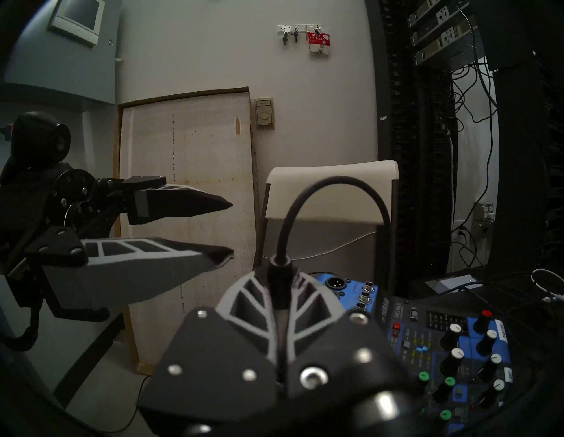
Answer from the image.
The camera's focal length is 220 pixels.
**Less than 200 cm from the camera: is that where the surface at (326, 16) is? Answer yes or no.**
yes

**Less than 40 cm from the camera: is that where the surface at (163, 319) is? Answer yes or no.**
no

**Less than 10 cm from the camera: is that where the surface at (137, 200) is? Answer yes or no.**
no

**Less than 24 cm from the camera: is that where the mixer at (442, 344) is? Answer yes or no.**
yes

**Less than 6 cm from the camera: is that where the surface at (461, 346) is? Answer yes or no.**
no

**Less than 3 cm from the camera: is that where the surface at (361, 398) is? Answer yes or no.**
no

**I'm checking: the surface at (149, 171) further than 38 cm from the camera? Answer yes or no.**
yes

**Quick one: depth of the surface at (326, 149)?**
100.5 cm

